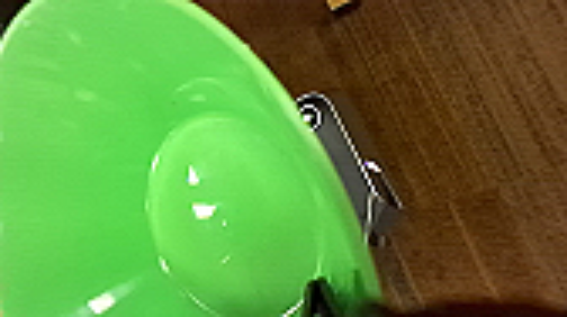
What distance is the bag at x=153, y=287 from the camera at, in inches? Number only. bag not found
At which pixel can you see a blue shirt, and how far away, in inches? can't see any blue shirt
Work out how far pixel x=264, y=89 is from the camera's viewpoint. (Unit: inches) Number only. 4.2
Let me know whether pixel x=302, y=177 is farther from the camera than 8in. Reply YES or NO. NO
Give me the depth of the bright green bowl at x=160, y=177. (Unit: inches) Number only. 7.4
